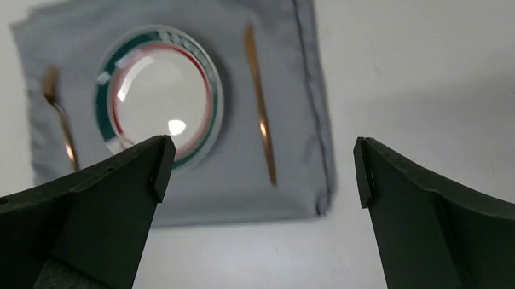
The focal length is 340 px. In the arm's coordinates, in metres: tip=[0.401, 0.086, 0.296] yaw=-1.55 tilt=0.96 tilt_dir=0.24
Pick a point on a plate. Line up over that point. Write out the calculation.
Plate: pixel (159, 87)
Where the gripper would land: (339, 129)
Gap right in the image ≈ -0.247 m
Gap up in the image ≈ 0.056 m
Image right, in the arm's axes = (cos(yaw), sin(yaw)) = (cos(-1.55), sin(-1.55)) = (0.021, -1.000)
Image up, in the arm's axes = (-sin(yaw), cos(yaw)) = (1.000, 0.021)
Move = gap right * image right + gap up * image up = -0.247 * (0.021, -1.000) + 0.056 * (1.000, 0.021) = (0.051, 0.248) m
Goal = tip + move = (0.401, 0.086) + (0.051, 0.248) = (0.452, 0.334) m
Length of the move = sqrt(0.051^2 + 0.248^2) = 0.253 m
Already lined up (within 0.02 m)? 0.253 >= 0.02, so no
